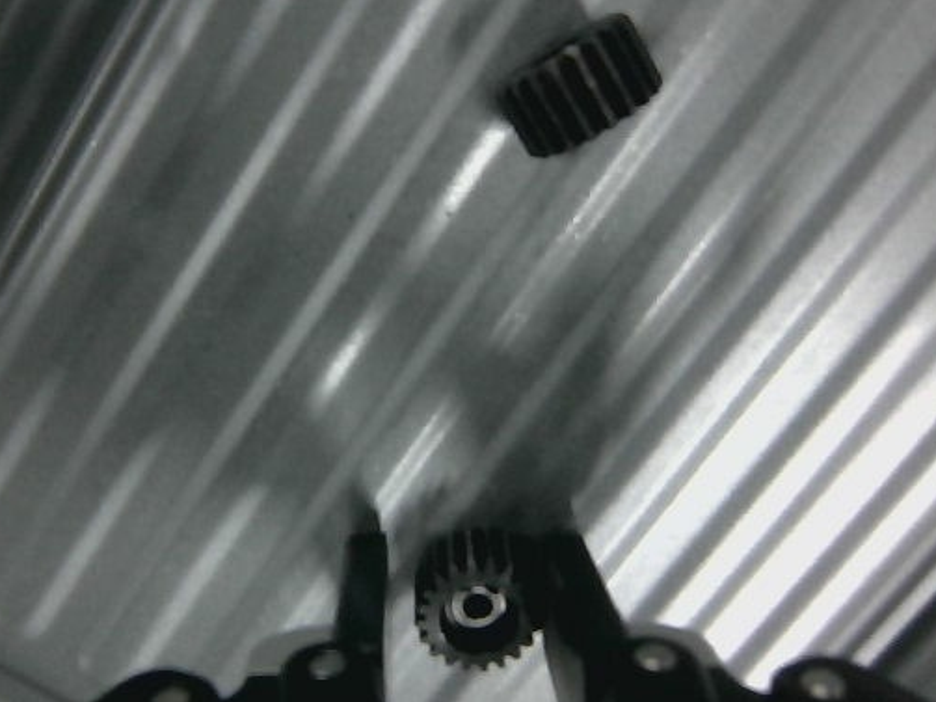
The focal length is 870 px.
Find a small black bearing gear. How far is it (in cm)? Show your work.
Pixel: (477, 589)
Edges: (415, 598), (538, 598)
Apparent span = 538 - 415 = 123 px
Real span ≈ 2.0 cm
Distance = focal length · real span / apparent span = 870 · 2.0 / 123 = 14.1 cm
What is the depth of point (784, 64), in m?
0.132
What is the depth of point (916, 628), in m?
0.154
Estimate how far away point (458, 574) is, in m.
0.141
